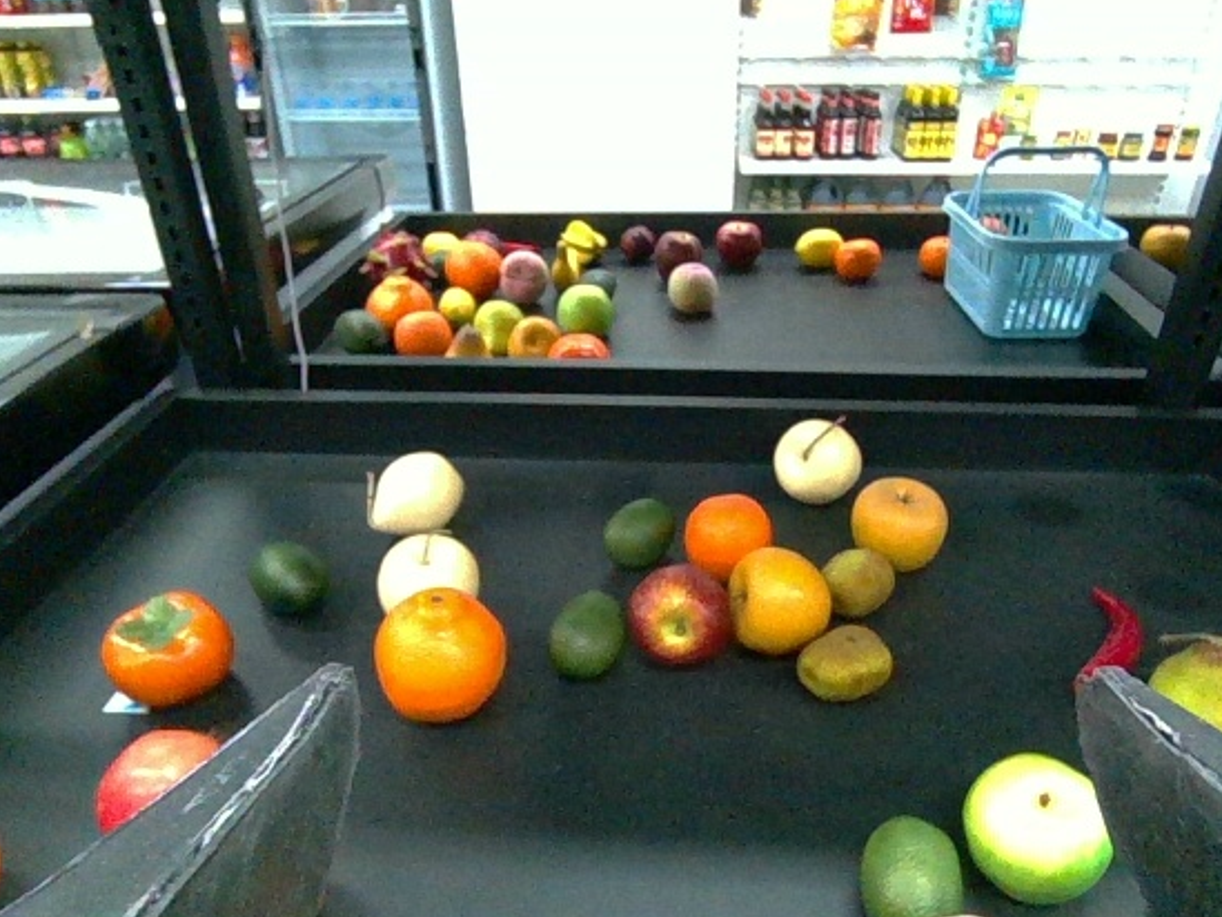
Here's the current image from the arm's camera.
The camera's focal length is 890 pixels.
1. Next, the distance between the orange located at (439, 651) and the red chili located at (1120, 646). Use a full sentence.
The 3D distance between the orange located at (439, 651) and the red chili located at (1120, 646) comes to 0.526 m.
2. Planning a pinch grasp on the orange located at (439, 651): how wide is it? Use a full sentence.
A grasp on the orange located at (439, 651) requires a jaw opening of about 0.094 m.
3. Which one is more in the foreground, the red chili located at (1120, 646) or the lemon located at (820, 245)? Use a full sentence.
Comparing the red chili located at (1120, 646) and the lemon located at (820, 245), the smaller distance from the camera belongs to the red chili.
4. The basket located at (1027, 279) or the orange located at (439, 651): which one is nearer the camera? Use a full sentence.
Comparing the basket located at (1027, 279) and the orange located at (439, 651), the smaller distance from the camera belongs to the orange.
